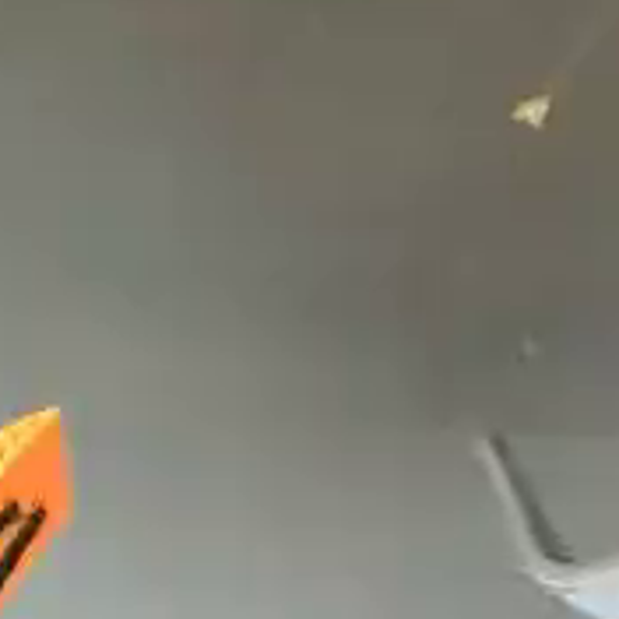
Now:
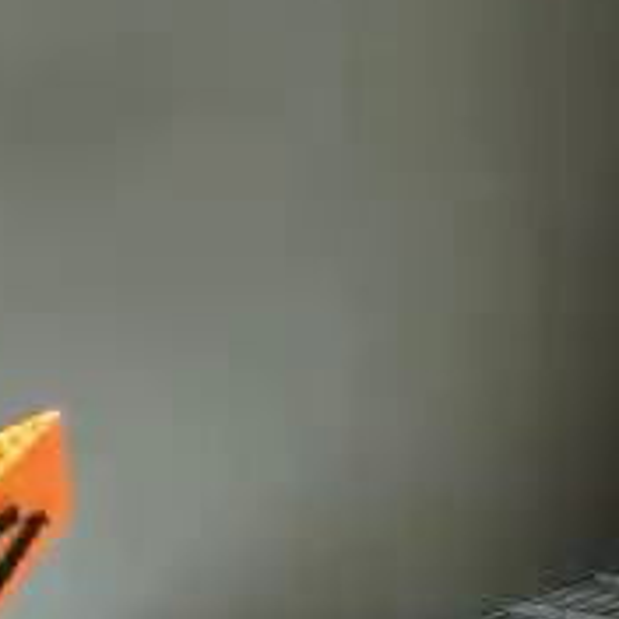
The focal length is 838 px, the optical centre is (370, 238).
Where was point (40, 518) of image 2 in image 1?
on the gripper
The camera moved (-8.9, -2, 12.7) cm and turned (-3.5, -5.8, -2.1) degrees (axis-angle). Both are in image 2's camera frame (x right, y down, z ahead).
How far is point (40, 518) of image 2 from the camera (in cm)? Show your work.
Match in image 1: it moves with the camera, so can't triangulate
Estimated depth ≈ 18.2 cm
